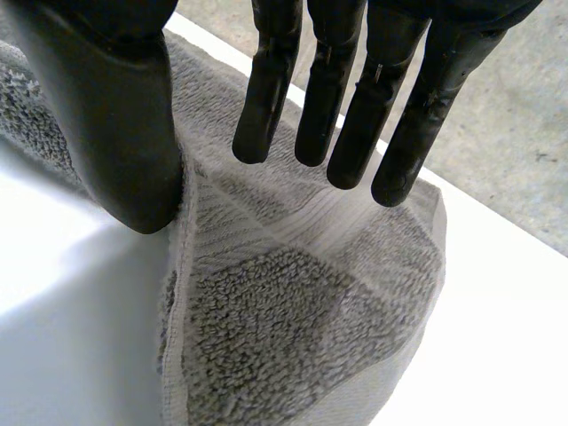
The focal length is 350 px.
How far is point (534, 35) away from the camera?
490mm

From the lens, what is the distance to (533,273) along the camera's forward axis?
0.470 m

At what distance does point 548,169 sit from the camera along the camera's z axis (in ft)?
1.737

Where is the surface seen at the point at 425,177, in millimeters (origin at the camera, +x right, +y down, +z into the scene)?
(234, -52, 566)

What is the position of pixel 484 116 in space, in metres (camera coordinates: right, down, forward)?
(0.317, -0.146, 0.542)

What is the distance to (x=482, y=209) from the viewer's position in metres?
0.558

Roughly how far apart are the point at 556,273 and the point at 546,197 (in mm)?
120

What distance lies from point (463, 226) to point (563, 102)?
0.769 feet

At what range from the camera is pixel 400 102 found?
0.578 meters

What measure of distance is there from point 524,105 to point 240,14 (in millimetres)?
500

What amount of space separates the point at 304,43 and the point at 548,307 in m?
0.535

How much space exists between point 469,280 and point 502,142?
271mm

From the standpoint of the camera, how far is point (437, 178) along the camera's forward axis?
22.78 inches

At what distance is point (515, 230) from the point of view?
0.552m

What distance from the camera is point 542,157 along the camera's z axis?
528 millimetres

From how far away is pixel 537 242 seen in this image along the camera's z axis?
55.2 cm

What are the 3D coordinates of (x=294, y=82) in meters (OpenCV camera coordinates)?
(0.024, -0.235, 0.641)
